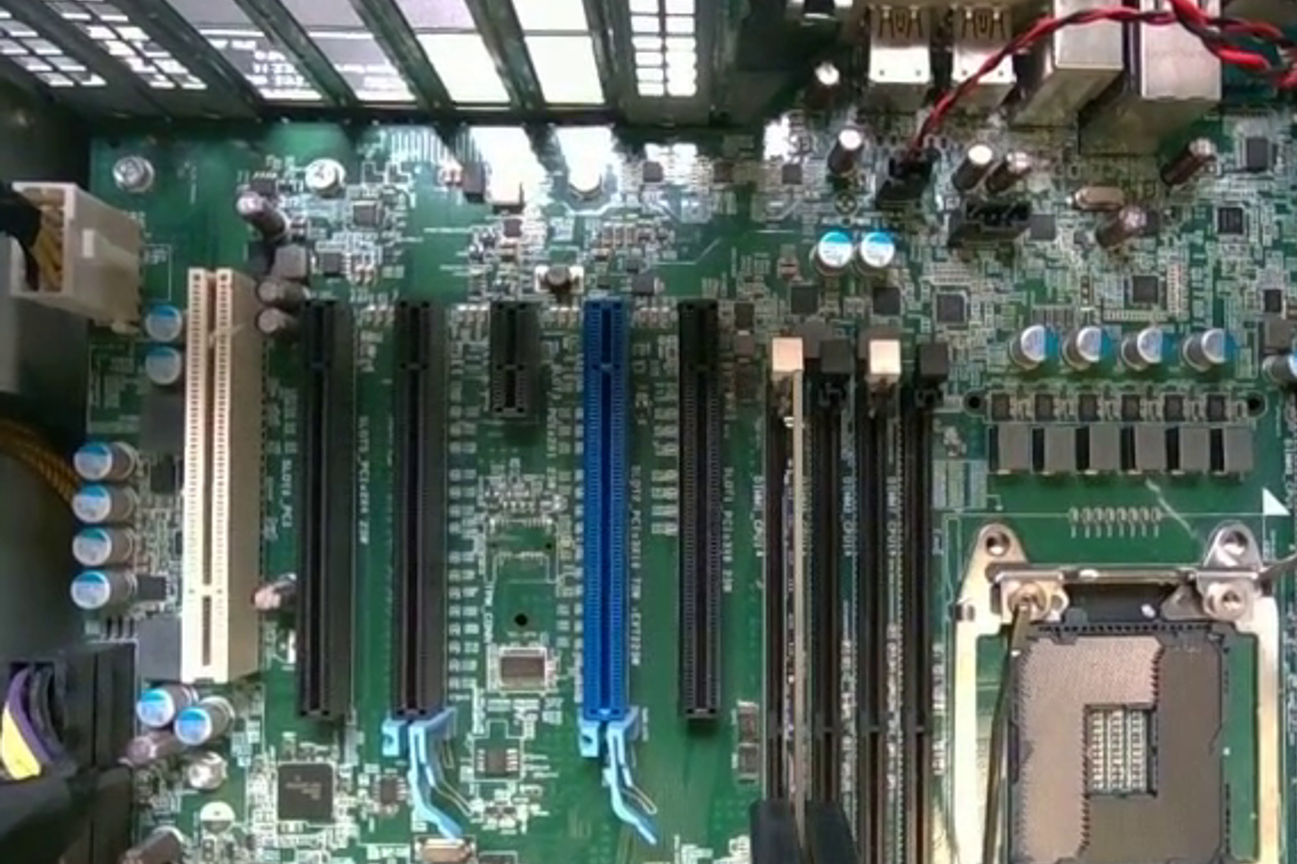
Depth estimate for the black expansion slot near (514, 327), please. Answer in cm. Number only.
19.6
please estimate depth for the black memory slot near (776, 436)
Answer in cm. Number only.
20.2
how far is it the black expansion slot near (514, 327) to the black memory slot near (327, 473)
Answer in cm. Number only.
5.2
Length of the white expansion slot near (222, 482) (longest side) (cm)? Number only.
8.5
